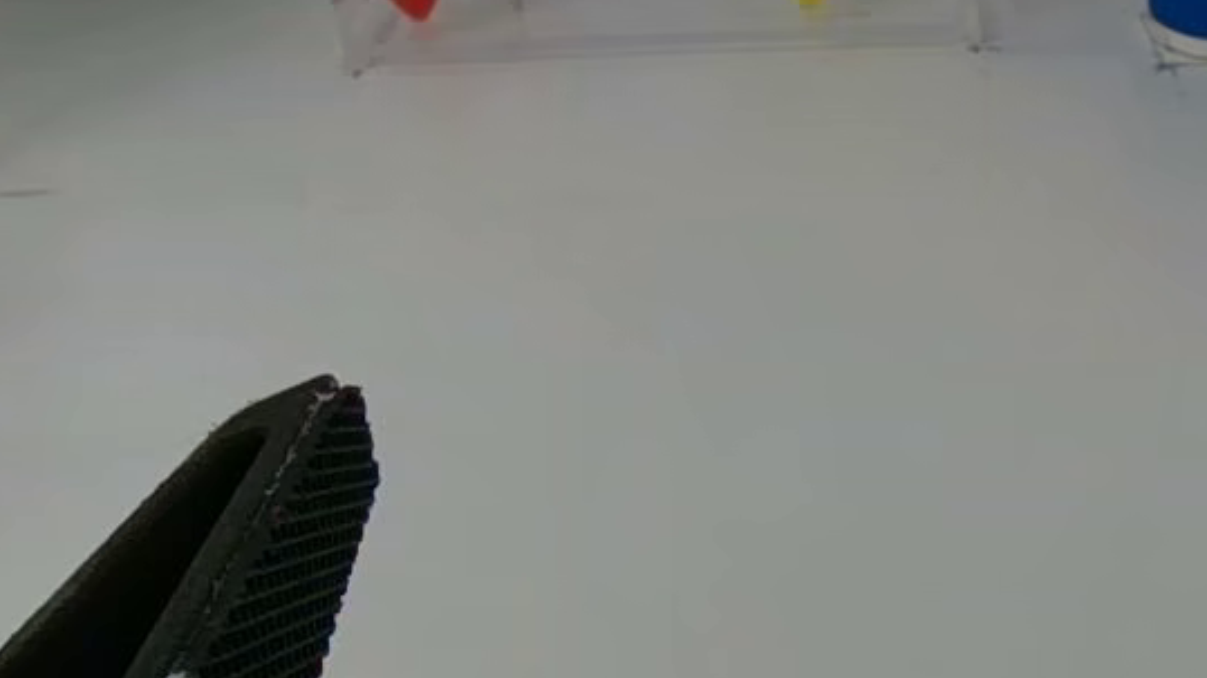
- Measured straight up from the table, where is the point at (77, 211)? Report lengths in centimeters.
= 0.0
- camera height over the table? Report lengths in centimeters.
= 21.5
